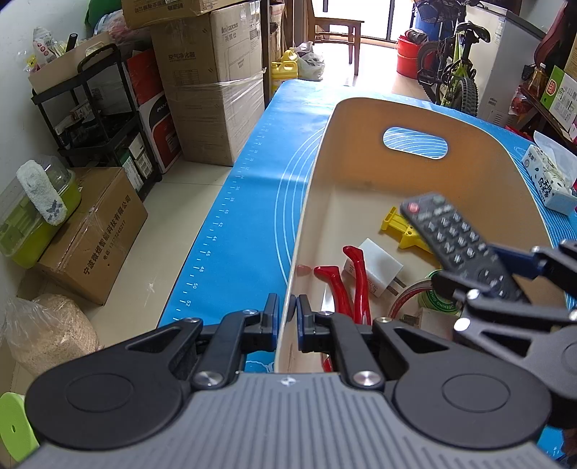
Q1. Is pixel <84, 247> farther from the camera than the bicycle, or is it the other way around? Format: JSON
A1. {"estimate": "bicycle"}

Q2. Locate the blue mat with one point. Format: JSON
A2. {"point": [231, 217]}

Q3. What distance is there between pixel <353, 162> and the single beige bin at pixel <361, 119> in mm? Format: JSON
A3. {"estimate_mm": 56}

